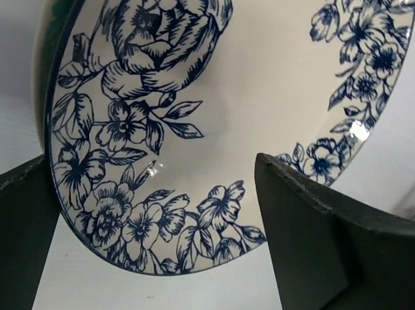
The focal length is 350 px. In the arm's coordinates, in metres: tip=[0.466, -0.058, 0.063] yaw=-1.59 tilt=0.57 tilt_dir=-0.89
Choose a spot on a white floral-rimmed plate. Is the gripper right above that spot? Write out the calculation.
White floral-rimmed plate: pixel (261, 56)
Going straight down, the gripper lands at: (146, 141)
Gap right in the image ~ 0.067 m
Gap up in the image ~ 0.029 m
Image right, in the arm's axes = (cos(yaw), sin(yaw)) = (cos(-1.59), sin(-1.59)) = (-0.019, -1.000)
Image up, in the arm's axes = (-sin(yaw), cos(yaw)) = (1.000, -0.019)
Move = gap right * image right + gap up * image up = 0.067 * (-0.019, -1.000) + 0.029 * (1.000, -0.019) = (0.028, -0.068) m
New position = tip + move = (0.466, -0.058) + (0.028, -0.068) = (0.494, -0.126) m
Distance to move = sqrt(0.028**2 + (-0.068)**2) = 0.074 m
Lined up (within 0.02 m)? 0.074 >= 0.02, so no
